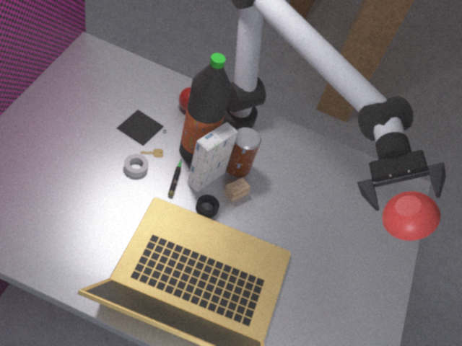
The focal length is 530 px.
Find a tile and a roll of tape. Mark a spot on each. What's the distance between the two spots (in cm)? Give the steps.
Tile: at (140, 127), depth: about 134.2 cm
Roll of tape: at (138, 160), depth: about 127.1 cm
Offset across the image: about 8.6 cm
Depth offset = 134.2 - 127.1 = 7.1 cm
Total distance = sqrt(offset across the image^2 + depth offset^2) = sqrt(8.6^2 + 7.1^2) = 11.2 cm
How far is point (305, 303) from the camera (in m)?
1.149
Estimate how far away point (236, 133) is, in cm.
118.9
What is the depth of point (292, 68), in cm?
272.4
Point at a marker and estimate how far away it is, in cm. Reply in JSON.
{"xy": [175, 179], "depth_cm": 125.6}
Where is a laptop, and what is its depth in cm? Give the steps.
Position in the image: (195, 278)
Edges: (125, 249), (273, 310)
Apparent size = sqrt((273 - 125)^2 + (310 - 249)^2) = 160 px
Physical size: about 33.8 cm
Distance from the camera = focal length * physical size / apparent size = 530 * 33.8 / 160 = 112.0 cm
